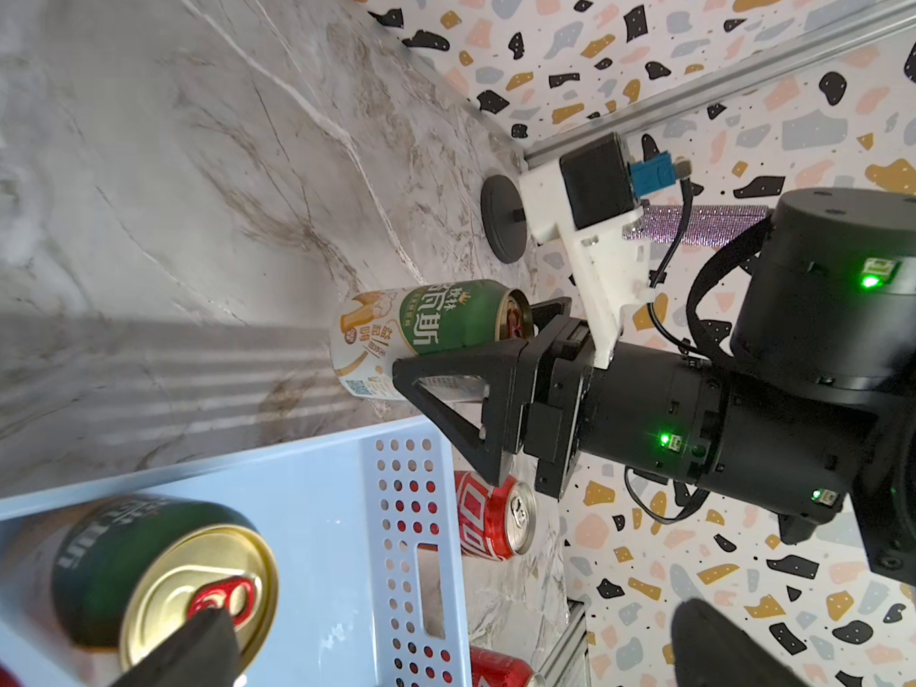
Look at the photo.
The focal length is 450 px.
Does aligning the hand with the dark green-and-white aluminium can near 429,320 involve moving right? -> No
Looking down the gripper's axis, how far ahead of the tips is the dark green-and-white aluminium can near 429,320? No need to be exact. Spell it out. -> Sixteen centimetres
